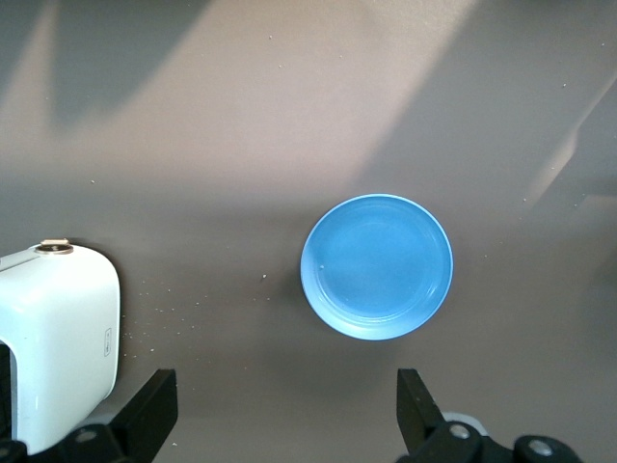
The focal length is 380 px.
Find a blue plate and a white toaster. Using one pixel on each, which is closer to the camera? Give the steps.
Blue plate: pixel (376, 265), depth ≈ 50.8 cm
White toaster: pixel (59, 286), depth ≈ 39.6 cm
Depths: 39.6 < 50.8
Answer: white toaster
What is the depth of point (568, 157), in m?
0.486
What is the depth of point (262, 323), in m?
0.529
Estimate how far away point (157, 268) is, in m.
0.512
